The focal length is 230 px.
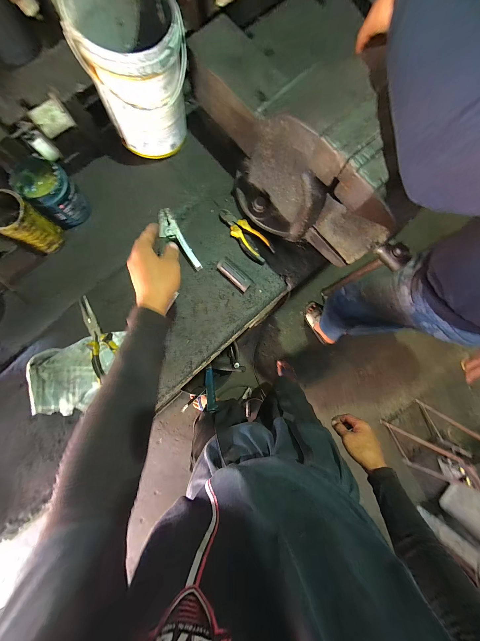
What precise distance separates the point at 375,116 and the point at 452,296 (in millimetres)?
428

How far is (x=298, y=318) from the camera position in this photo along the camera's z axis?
1406 mm

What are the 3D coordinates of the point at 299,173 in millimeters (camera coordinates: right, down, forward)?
(100, -247, 382)

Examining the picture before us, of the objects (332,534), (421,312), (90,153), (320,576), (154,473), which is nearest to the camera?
(320,576)

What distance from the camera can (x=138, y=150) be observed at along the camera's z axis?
1.756 feet

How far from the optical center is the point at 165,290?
340mm

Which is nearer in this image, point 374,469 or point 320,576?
point 320,576

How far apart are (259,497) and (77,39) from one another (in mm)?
718

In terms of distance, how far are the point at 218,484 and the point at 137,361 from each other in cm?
22.4

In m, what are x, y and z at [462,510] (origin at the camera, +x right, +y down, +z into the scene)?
(1.231, 1.052, 1.253)

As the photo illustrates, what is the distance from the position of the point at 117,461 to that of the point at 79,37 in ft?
1.978

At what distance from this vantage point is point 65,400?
1.553ft

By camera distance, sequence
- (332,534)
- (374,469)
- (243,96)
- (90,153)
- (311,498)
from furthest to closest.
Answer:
(90,153) → (374,469) → (243,96) → (311,498) → (332,534)

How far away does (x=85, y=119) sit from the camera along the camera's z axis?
477mm

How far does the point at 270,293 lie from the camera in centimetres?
53.0

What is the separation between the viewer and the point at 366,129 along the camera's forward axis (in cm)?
27.5

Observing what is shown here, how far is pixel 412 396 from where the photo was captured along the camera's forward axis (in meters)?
1.409

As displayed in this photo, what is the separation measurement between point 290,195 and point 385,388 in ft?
4.642

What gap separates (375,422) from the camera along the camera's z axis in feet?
4.512

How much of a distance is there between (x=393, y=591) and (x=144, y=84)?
2.423ft

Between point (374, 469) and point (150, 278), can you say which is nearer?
point (150, 278)

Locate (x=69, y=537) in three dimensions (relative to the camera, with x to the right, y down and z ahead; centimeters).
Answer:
(-14.4, 18.3, 19.0)

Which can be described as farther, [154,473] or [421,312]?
[154,473]
